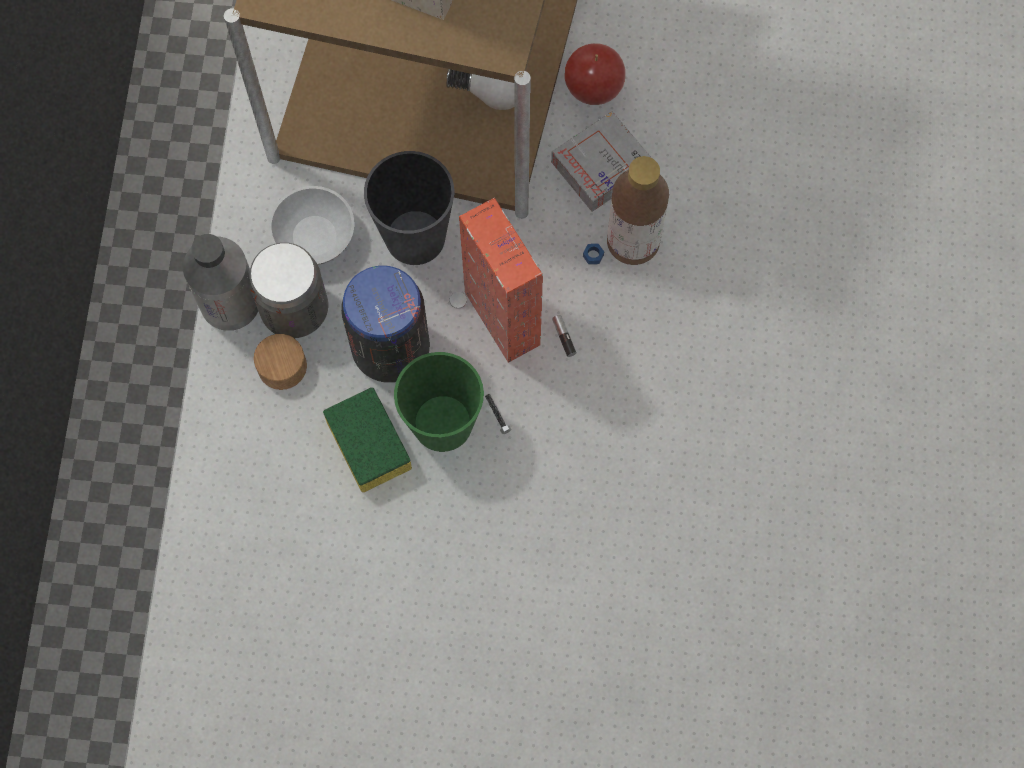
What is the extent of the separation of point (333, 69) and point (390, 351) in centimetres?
37.0

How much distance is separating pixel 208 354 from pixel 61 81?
72.8cm

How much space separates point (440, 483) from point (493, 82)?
42.2cm

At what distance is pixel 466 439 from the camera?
5.739ft

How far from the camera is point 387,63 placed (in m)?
1.881

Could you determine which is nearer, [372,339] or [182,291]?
[372,339]

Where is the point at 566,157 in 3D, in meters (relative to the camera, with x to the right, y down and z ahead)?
(0.057, -0.237, 1.828)

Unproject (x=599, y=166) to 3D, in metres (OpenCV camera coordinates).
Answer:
(0.091, -0.227, 1.825)

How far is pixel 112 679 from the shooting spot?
2.391m

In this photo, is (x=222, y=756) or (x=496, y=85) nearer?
(x=222, y=756)

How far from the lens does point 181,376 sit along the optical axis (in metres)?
2.531

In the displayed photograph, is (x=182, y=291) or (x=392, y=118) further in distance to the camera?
(x=182, y=291)

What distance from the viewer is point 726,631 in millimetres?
1695

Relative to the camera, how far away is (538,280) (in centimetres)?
161.7

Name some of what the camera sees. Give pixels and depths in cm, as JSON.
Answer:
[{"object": "bottle", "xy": [220, 282], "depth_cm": 169.5}, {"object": "cup", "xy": [439, 399], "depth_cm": 176.8}]

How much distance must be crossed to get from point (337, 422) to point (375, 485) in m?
0.073

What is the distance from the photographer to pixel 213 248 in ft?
5.484

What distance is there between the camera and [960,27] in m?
1.907
